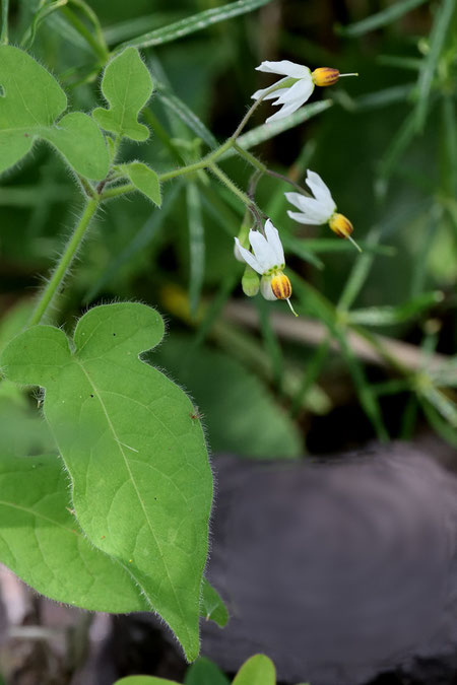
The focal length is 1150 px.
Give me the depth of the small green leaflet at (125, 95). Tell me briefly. About 21.9 centimetres from the camera.
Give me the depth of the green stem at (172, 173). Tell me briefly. About 22.2 centimetres from the camera.
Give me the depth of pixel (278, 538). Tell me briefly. About 32.7 centimetres from the camera.
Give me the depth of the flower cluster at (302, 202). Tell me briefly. About 24.2 centimetres from the camera.
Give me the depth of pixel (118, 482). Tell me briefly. About 20.9 centimetres from the camera.
